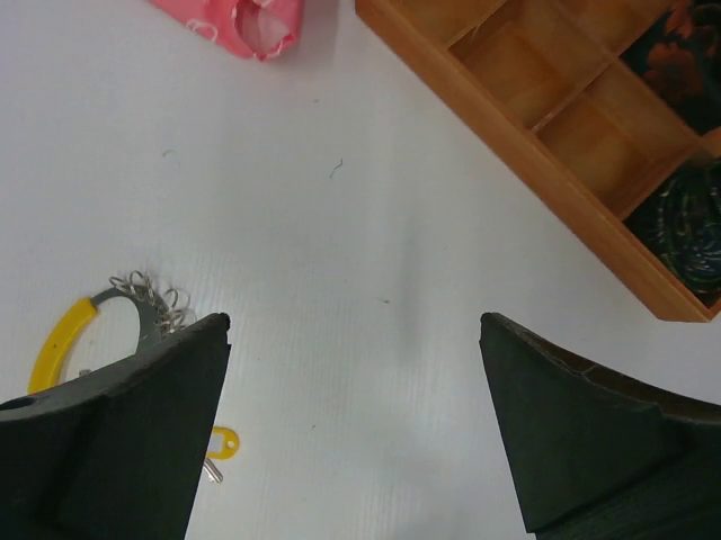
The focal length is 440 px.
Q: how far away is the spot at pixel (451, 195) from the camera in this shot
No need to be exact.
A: Roughly 0.34 metres
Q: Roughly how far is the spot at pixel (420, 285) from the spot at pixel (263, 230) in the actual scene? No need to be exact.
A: Roughly 0.13 metres
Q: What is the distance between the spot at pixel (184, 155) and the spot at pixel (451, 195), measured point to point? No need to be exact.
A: Roughly 0.21 metres
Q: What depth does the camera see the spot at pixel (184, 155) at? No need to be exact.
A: Roughly 0.35 metres
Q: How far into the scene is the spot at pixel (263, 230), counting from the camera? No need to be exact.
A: Roughly 0.34 metres
